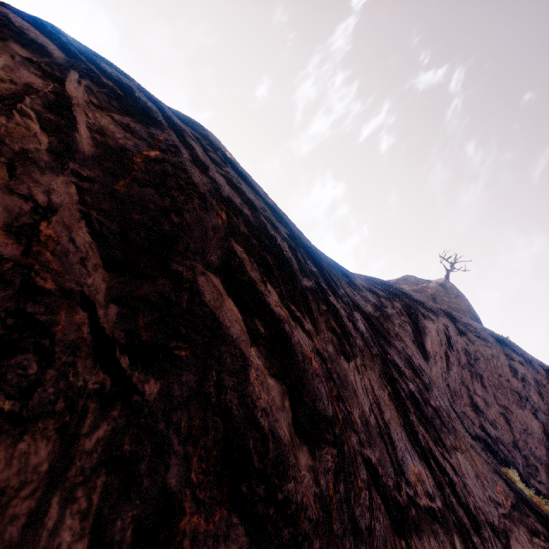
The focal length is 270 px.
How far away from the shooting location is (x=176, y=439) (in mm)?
688

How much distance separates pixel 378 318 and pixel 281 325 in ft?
13.5

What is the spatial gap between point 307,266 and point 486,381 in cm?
1135

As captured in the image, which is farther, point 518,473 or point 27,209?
point 518,473

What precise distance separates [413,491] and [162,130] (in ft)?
8.72

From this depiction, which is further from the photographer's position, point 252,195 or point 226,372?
point 252,195

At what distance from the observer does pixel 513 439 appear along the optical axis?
9.05 m

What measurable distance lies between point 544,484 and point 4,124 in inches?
542

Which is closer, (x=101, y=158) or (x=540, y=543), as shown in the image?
(x=101, y=158)

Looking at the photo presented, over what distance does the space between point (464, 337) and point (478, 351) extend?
0.78m

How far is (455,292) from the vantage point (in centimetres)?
2277

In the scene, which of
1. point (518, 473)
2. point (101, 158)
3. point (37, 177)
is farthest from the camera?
point (518, 473)

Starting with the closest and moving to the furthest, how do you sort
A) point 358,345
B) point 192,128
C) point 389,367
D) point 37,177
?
point 37,177 < point 192,128 < point 358,345 < point 389,367

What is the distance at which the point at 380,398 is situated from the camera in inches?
88.3

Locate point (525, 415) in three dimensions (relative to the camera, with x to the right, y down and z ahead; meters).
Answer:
(9.25, 5.20, 10.12)

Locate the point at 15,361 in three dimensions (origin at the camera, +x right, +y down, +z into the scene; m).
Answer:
(-0.51, 0.17, 0.54)

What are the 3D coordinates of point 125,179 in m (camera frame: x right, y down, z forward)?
(-0.55, -0.35, 1.02)

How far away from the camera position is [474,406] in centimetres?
887

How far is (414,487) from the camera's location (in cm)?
180

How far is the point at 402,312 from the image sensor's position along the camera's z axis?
7.28 meters

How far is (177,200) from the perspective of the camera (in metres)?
1.17

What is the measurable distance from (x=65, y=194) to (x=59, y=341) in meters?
0.46

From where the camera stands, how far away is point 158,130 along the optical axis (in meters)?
1.46
